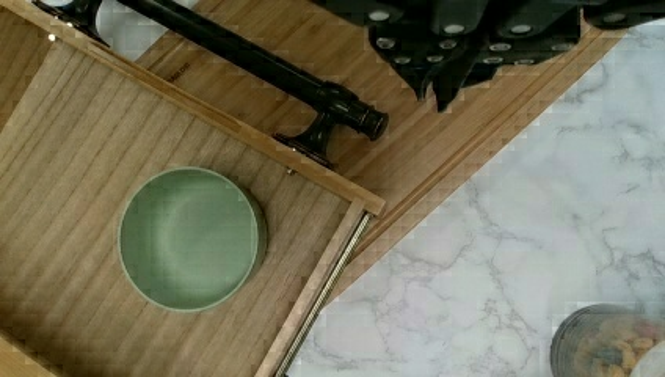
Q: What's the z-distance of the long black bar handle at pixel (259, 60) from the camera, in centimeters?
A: 38.1cm.
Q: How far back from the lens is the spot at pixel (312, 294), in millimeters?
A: 337mm.
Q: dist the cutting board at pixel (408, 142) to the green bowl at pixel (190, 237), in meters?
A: 0.213m.
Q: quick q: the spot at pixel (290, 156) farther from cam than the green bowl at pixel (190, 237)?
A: No.
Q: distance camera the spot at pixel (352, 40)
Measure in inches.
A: 17.8in.
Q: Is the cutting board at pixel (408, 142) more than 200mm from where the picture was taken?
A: Yes.
